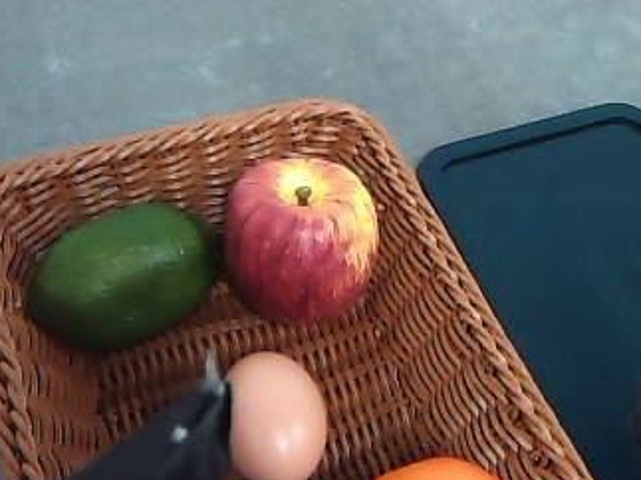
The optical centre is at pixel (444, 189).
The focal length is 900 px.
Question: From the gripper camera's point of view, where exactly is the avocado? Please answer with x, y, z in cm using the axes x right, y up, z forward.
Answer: (-13.6, -3.8, 38.0)

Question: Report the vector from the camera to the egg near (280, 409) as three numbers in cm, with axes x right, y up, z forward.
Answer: (-6.6, -9.0, 36.6)

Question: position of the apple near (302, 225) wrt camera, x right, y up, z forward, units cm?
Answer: (-6.1, -1.6, 38.7)

